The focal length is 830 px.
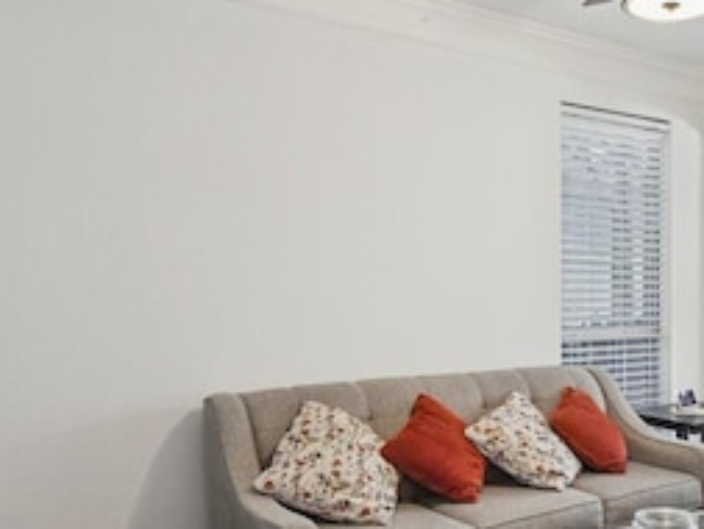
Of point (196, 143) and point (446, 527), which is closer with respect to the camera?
point (446, 527)

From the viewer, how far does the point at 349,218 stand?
382cm

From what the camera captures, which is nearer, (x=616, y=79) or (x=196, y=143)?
(x=196, y=143)

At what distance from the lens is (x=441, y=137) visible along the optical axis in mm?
4026

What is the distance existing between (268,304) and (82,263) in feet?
2.32

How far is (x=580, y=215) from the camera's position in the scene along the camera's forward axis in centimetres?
450

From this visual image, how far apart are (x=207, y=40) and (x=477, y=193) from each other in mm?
1399

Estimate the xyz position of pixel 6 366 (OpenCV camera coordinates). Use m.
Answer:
(-1.14, 0.36, 3.25)

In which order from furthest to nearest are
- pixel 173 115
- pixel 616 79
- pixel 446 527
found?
pixel 616 79, pixel 173 115, pixel 446 527

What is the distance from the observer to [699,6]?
231 cm

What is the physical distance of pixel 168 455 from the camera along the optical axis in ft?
11.4

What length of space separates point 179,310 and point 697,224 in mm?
3055

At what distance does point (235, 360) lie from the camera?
360cm

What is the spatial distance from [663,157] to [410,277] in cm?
189

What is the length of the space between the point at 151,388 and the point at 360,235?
1.07m

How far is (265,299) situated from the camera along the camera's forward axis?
3652 mm

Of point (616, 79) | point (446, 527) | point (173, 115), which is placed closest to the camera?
point (446, 527)

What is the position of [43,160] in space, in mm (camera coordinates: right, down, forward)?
(-1045, -367, 3331)

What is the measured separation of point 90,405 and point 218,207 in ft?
2.89

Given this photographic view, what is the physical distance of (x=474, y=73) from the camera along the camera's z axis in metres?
4.11

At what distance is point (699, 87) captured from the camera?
15.6ft

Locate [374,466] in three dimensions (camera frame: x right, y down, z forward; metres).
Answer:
(0.10, 0.76, 3.17)
